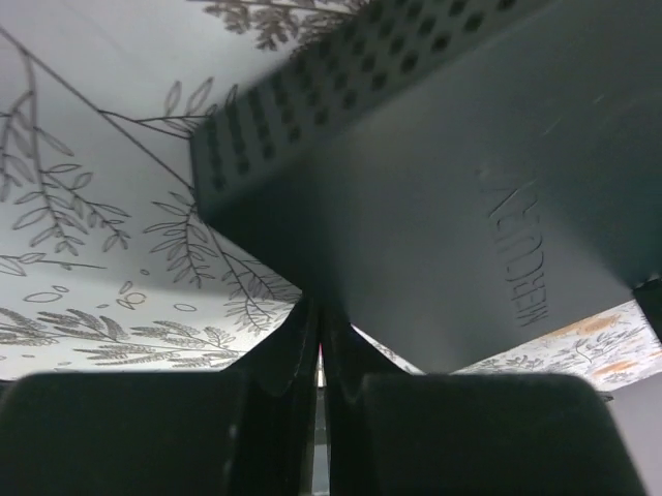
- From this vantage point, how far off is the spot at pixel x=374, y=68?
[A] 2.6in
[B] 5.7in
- [A]
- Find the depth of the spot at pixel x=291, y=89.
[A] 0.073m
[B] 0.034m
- [A]
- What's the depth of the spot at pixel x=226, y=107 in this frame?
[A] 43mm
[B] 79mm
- [B]
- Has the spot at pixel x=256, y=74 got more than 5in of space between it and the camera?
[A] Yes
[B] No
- [B]
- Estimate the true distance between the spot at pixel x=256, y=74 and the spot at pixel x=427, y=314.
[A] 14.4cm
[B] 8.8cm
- [B]
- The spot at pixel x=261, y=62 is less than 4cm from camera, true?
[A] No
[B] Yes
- [A]
